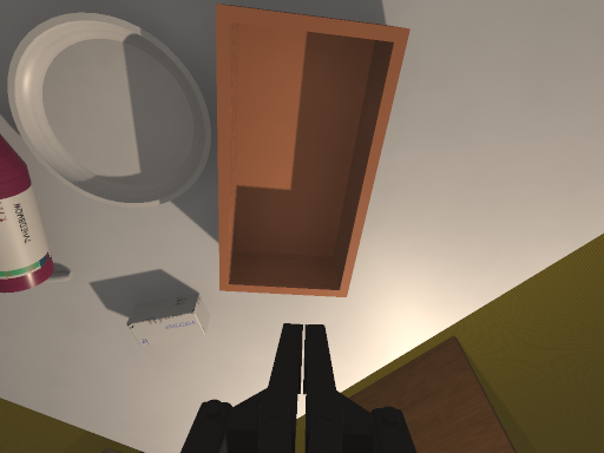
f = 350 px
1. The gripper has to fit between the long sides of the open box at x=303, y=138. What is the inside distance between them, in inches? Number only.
4
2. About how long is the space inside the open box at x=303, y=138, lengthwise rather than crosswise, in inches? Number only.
7
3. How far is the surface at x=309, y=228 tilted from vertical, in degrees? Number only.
90
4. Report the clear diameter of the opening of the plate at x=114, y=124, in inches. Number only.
5
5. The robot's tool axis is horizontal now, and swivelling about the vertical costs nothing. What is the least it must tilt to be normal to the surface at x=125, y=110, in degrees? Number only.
90
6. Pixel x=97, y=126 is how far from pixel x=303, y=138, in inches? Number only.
6
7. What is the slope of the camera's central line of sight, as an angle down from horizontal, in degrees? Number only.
58
